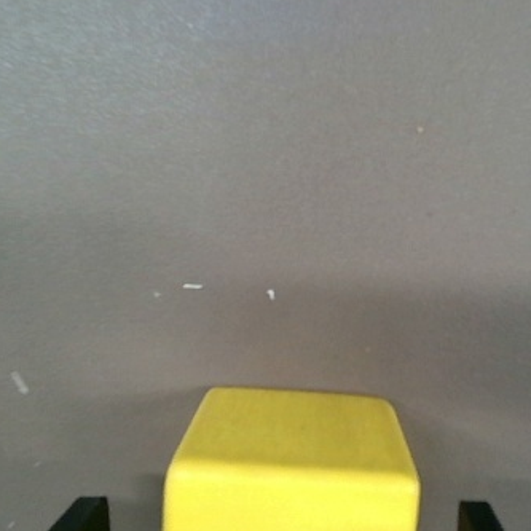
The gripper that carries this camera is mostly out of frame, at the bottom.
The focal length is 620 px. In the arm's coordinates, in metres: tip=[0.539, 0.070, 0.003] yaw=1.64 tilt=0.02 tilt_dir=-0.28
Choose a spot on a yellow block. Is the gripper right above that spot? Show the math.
Yellow block: pixel (292, 487)
Where the gripper would land: (290, 518)
Gap right in the image ≈ 0.004 m
Gap up in the image ≈ 0.028 m
Image right, in the arm's axes = (cos(yaw), sin(yaw)) = (cos(1.64), sin(1.64)) = (-0.069, 0.998)
Image up, in the arm's axes = (-sin(yaw), cos(yaw)) = (-0.998, -0.069)
Move = gap right × image right + gap up × image up = 0.004 × (-0.069, 0.998) + 0.028 × (-0.998, -0.069) = (-0.028, 0.002) m
Goal = tip + move = (0.539, 0.070) + (-0.028, 0.002) = (0.511, 0.072) m
Length of the move = √((-0.028)² + 0.002²) = 0.028 m
Lined up (within 0.02 m)? 0.028 ≥ 0.02, so no
